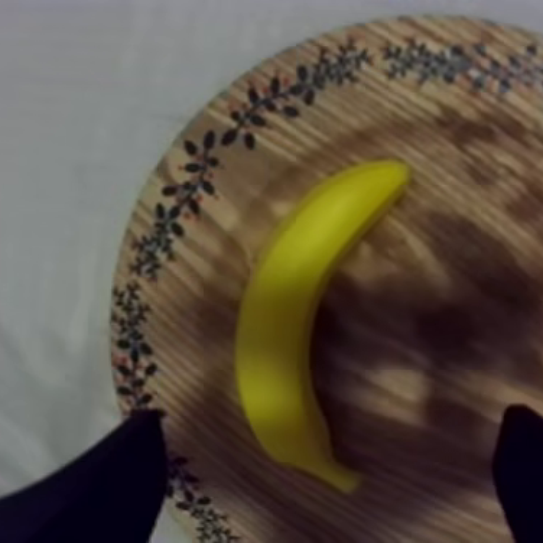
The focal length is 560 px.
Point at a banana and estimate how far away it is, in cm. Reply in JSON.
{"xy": [295, 325], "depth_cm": 27.0}
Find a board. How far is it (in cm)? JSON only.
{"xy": [526, 247], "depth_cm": 26.3}
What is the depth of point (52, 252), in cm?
33.1
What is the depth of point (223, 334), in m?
0.302
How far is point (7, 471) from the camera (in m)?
0.359
